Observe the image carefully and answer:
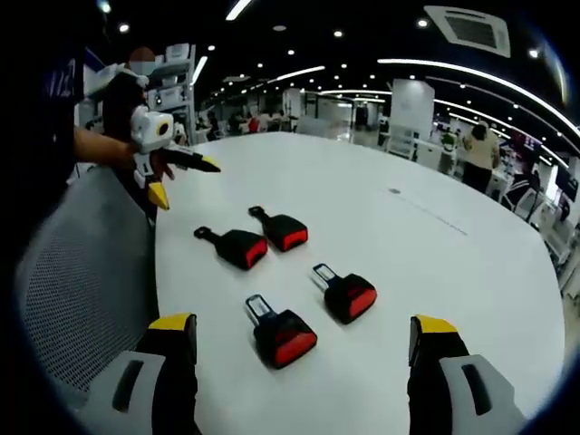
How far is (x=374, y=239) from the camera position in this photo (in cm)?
32.6

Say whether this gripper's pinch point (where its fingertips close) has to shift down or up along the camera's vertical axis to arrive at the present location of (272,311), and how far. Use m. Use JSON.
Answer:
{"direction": "down", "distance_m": 0.036}

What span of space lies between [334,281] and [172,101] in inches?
109.26

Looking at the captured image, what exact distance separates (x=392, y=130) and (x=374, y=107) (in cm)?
321.3

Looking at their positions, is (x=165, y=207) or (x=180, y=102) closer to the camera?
(x=165, y=207)

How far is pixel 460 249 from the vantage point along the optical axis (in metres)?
0.292

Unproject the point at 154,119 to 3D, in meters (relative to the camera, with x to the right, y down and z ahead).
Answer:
(-0.230, -0.171, 0.213)

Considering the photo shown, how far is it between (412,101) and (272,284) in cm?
533.7

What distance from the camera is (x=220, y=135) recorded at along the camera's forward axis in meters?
4.313

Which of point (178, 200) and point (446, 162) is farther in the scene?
point (446, 162)

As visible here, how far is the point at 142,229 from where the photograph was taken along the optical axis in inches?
12.74

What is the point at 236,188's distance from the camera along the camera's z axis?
51.6cm

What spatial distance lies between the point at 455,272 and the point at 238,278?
359 millimetres

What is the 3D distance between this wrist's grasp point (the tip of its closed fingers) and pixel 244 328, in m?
0.104

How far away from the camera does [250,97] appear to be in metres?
5.351

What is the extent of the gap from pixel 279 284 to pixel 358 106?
639.8 centimetres

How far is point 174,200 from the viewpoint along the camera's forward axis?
0.460 meters

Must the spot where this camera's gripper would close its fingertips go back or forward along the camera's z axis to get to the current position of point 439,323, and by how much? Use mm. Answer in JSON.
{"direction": "back", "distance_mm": 51}

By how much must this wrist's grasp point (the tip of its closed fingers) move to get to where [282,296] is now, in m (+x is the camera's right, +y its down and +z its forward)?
(-0.021, 0.028, 0.102)

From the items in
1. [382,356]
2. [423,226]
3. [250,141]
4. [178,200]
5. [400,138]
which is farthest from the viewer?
[400,138]

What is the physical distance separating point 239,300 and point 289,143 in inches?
42.74

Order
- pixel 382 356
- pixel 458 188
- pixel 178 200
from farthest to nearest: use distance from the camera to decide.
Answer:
pixel 458 188 → pixel 178 200 → pixel 382 356

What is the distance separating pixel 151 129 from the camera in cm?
21.6

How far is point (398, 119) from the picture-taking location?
3.852 m

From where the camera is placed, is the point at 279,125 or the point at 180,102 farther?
the point at 279,125

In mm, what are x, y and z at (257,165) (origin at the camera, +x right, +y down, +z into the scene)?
(-147, -226, 702)

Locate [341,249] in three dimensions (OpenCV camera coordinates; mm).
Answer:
(73, 41, 304)
